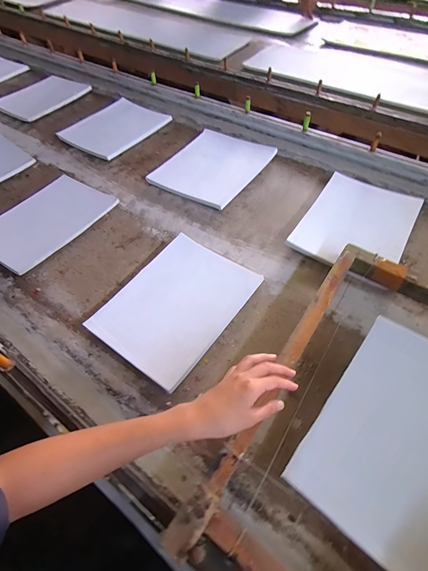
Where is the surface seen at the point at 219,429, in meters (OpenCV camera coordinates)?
(0.006, 0.161, 0.331)

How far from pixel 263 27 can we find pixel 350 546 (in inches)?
84.24

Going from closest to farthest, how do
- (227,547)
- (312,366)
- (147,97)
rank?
1. (227,547)
2. (312,366)
3. (147,97)

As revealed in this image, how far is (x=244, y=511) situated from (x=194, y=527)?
3.41 inches

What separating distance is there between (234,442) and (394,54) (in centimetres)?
167.5

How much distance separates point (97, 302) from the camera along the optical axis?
1.850 ft

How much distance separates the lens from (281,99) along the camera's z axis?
117.6 centimetres

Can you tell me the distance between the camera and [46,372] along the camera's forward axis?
495 mm

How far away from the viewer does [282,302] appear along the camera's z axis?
55.3 cm

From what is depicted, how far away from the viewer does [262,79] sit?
1.21 metres

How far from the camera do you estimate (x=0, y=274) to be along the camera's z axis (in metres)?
0.61

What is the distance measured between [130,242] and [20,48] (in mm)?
1286

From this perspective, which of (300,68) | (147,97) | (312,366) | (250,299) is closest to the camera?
(312,366)

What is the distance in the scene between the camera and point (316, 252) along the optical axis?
0.60 metres

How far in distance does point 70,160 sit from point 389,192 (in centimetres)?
84.6

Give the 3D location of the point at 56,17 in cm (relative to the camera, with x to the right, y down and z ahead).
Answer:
(-98.4, -167.0, 184.6)

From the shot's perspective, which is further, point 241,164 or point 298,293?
point 241,164

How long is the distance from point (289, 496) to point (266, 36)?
197.4 centimetres

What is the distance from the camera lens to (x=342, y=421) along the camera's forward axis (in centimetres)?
39.3

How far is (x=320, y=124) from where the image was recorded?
111.8 centimetres

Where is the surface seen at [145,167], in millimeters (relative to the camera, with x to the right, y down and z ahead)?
(-185, -319, 799)

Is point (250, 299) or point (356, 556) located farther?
point (250, 299)

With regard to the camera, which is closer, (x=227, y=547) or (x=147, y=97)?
(x=227, y=547)
